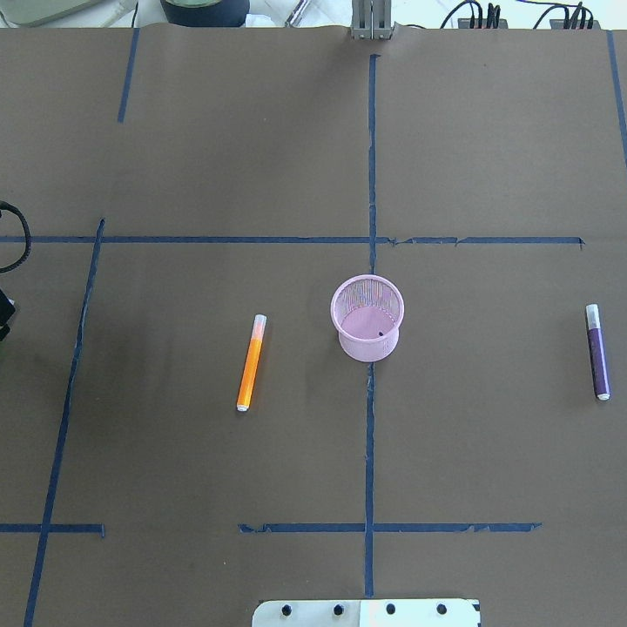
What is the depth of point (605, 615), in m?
0.723
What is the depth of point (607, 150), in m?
0.958
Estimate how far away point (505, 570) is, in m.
0.739
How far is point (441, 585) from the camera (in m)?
0.735
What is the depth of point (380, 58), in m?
1.018
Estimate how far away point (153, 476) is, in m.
0.775
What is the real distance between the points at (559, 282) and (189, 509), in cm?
58.7
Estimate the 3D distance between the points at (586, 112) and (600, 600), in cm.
71.6
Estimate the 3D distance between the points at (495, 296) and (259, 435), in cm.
37.7
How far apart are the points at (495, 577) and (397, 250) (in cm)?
45.6
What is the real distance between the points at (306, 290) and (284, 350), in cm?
9.2
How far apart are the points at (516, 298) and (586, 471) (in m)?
0.250
